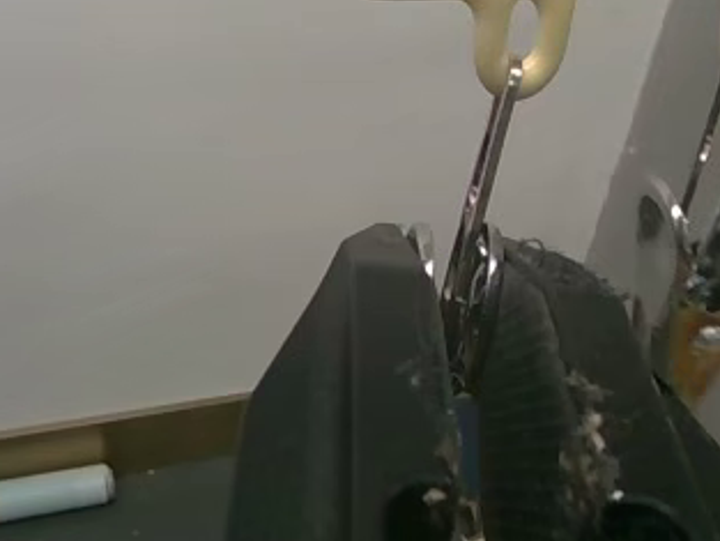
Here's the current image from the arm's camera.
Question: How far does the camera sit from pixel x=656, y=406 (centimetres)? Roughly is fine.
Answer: ~7 cm.

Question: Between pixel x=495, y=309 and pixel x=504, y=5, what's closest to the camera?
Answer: Pixel x=495, y=309.

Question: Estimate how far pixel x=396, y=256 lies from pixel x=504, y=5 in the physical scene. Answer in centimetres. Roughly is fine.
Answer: ~4 cm.

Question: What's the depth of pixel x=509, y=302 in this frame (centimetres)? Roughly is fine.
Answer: ~9 cm.

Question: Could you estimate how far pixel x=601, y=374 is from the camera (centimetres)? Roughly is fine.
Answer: ~7 cm.

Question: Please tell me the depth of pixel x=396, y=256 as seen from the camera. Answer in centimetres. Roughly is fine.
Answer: ~9 cm.

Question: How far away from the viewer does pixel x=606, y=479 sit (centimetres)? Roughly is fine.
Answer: ~7 cm.

